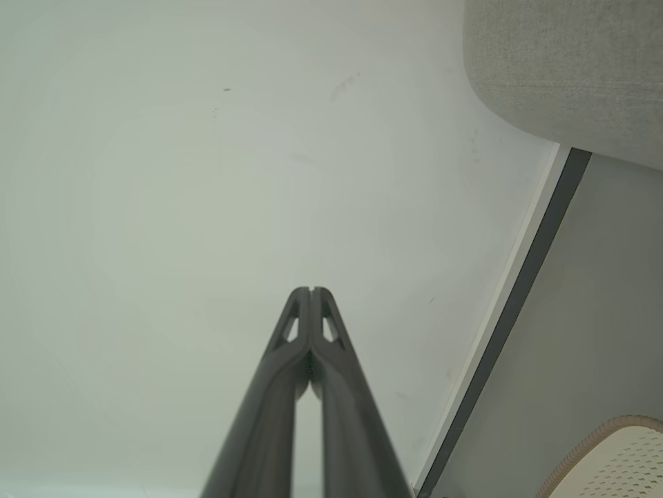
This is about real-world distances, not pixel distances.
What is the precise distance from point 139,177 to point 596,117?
0.559 meters

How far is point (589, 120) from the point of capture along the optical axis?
0.761 feet

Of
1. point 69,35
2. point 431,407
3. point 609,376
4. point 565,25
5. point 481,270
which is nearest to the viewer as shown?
point 565,25

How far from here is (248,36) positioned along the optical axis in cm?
46.2

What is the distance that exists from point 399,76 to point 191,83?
0.969ft

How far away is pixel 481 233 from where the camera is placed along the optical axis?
23.79 inches

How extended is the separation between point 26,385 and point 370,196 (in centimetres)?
83.3

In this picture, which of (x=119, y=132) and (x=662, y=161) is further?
(x=119, y=132)

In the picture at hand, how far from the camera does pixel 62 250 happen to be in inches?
21.61

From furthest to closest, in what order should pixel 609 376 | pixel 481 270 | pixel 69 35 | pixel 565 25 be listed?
pixel 481 270 > pixel 609 376 > pixel 69 35 > pixel 565 25

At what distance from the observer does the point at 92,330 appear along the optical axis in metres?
0.619

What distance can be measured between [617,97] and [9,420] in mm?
1165

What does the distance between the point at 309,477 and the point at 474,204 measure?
0.772m

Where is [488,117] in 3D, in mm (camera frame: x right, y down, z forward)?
(237, -198, 528)

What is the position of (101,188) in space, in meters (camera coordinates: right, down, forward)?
(-0.367, -0.097, 0.518)

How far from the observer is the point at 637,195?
0.499 metres

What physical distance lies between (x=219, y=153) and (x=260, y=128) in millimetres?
74

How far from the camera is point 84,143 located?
0.490 metres

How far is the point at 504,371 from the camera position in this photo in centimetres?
73.9

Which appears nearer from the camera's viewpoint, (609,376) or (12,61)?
(12,61)

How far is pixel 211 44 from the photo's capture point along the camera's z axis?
46.1cm

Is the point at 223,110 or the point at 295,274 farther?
the point at 295,274

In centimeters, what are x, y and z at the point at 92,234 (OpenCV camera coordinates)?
(-40.7, -2.5, 54.5)
